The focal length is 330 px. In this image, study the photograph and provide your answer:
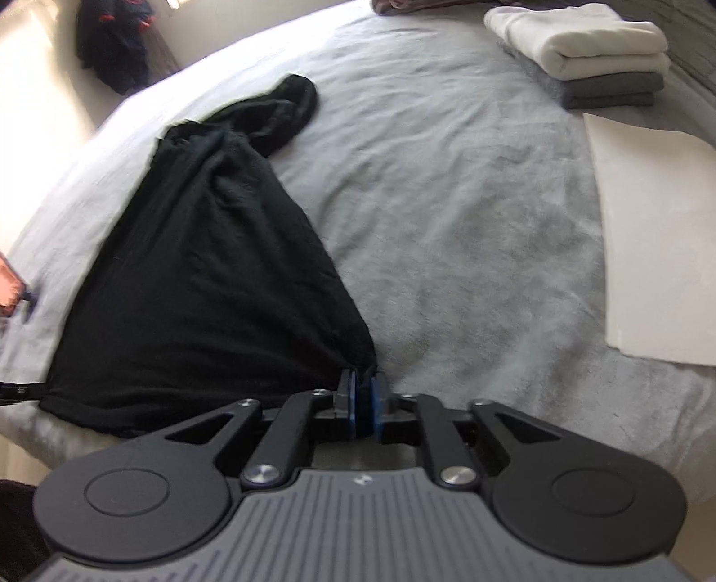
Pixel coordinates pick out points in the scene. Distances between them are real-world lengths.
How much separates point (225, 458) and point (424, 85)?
45.1 centimetres

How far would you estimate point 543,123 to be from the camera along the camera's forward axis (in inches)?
10.06

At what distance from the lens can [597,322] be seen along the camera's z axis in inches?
5.64

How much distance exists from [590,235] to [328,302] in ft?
0.55

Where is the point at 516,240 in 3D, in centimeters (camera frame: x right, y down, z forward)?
(10.0, -3.2, 19.3)

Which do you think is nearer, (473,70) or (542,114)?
(542,114)

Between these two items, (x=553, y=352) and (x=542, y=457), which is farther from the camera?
(x=553, y=352)

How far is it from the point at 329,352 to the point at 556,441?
0.12 m

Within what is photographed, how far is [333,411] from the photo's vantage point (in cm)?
9.7

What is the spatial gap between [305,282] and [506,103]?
11.49 inches

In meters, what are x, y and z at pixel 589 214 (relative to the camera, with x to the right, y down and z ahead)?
(0.153, -0.051, 0.179)

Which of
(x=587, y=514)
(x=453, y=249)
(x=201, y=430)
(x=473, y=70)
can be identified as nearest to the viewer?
(x=587, y=514)

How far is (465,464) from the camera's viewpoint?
58 millimetres

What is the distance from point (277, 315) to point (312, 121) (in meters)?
0.31

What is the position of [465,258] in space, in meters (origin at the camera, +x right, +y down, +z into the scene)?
(0.066, -0.020, 0.199)

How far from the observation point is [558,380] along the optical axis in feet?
0.45

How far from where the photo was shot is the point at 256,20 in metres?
1.81

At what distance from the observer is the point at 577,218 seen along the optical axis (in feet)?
0.60

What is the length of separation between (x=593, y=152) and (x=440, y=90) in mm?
218

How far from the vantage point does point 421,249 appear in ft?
0.71

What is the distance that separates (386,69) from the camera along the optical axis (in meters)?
0.45

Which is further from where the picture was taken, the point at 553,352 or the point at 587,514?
the point at 553,352

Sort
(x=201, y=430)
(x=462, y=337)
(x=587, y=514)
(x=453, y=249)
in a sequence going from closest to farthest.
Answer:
1. (x=587, y=514)
2. (x=201, y=430)
3. (x=462, y=337)
4. (x=453, y=249)
